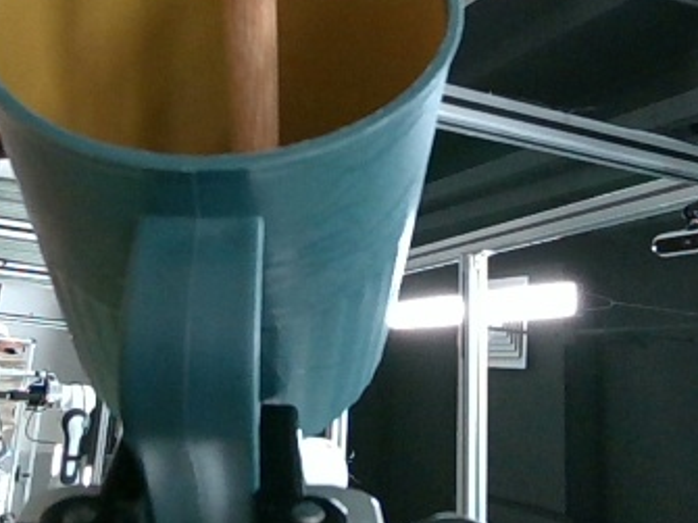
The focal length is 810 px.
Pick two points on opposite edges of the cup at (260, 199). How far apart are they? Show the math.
Real size ≈ 6.4 cm
Edges: (51, 274), (432, 139)
Size in the image = √((432 − 51)² + (274 − 139)²) = 404 px
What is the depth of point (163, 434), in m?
0.100
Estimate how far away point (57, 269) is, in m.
0.130
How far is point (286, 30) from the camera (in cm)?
16.8
